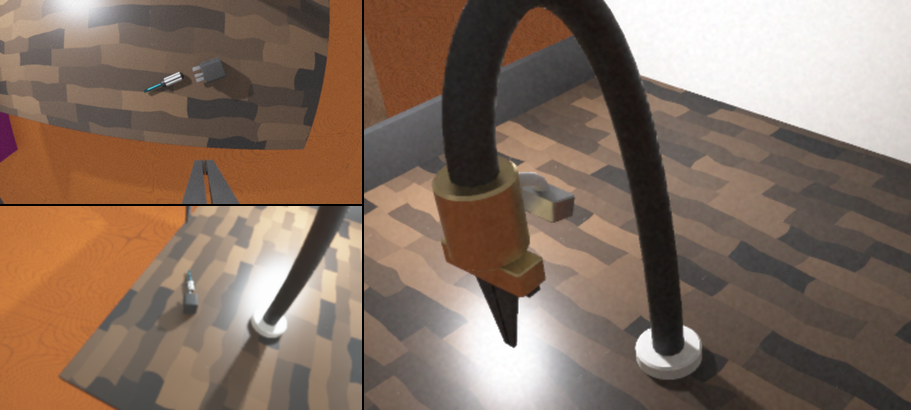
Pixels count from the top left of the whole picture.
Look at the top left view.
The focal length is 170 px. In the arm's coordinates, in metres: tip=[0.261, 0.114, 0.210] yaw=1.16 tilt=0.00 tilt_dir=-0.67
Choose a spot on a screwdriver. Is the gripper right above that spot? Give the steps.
Screwdriver: at (167, 81)
Spot straight below the gripper: (193, 92)
Offset right in the image ≈ -0.050 m
Offset up in the image ≈ 0.025 m
Image right, in the arm's axes = (cos(yaw), sin(yaw)) = (cos(1.16), sin(1.16)) = (0.399, 0.917)
Image up, in the arm's axes = (-sin(yaw), cos(yaw)) = (-0.917, 0.399)
Move = offset right × image right + offset up × image up = -0.050 × (0.399, 0.917) + 0.025 × (-0.917, 0.399) = (-0.043, -0.036) m
New position = tip + move = (0.261, 0.114) + (-0.043, -0.036) = (0.218, 0.078) m
Distance to move = √((-0.043)² + (-0.036)²) = 0.056 m
Lined up (within 0.02 m)? 0.056 ≥ 0.02, so no
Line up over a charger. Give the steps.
Charger: at (210, 70)
Spot straight below the gripper: (193, 92)
Offset right in the image ≈ 0.029 m
Offset up in the image ≈ 0.048 m
Image right, in the arm's axes = (cos(yaw), sin(yaw)) = (cos(1.16), sin(1.16)) = (0.399, 0.917)
Image up, in the arm's axes = (-sin(yaw), cos(yaw)) = (-0.917, 0.399)
Move = offset right × image right + offset up × image up = 0.029 × (0.399, 0.917) + 0.048 × (-0.917, 0.399) = (-0.032, 0.046) m
New position = tip + move = (0.261, 0.114) + (-0.032, 0.046) = (0.229, 0.160) m
Distance to move = √((-0.032)² + 0.046²) = 0.056 m
Lined up before moving (within 0.02 m)? 0.056 ≥ 0.02, so no
